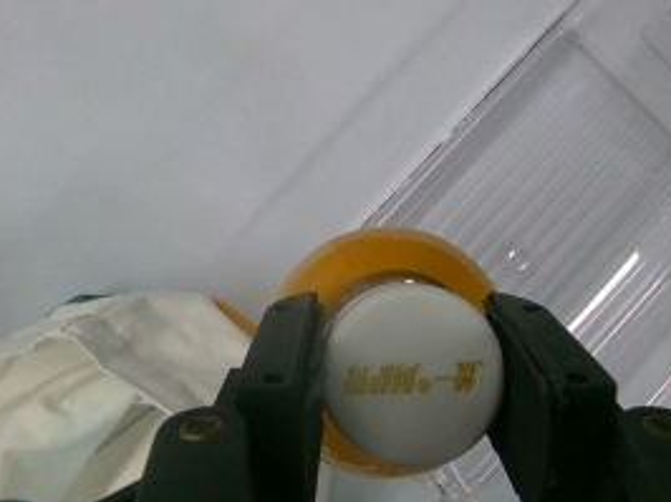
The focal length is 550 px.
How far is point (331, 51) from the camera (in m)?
0.320
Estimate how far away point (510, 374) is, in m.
0.091
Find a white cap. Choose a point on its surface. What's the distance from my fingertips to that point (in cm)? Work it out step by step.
Where the fingertips would meet: at (397, 339), depth: about 11.4 cm
White cap: at (414, 356), depth: about 9.1 cm
Forward = object depth - fingertip depth = 9.1 - 11.4 = -2.3 cm
Right of the fingertips: about 0.1 cm
Down from the fingertips: about 0.1 cm
Distance = sqrt(forward^2 + right^2 + down^2) = sqrt((-2.3)^2 + 0.1^2 + 0.1^2) = 2.3 cm
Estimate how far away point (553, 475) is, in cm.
7.7
